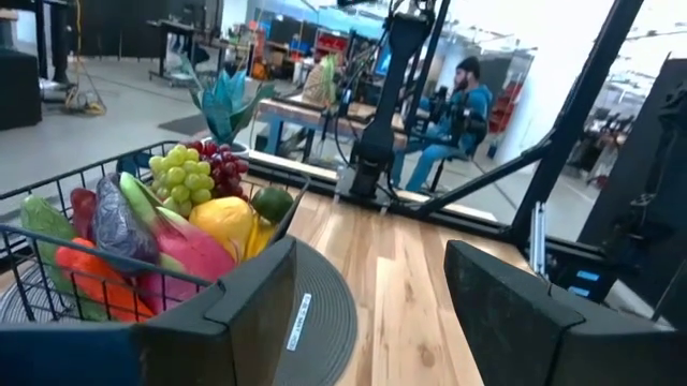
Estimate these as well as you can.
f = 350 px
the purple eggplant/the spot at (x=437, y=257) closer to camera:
the purple eggplant
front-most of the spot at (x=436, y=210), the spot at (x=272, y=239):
the spot at (x=272, y=239)
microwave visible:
NO
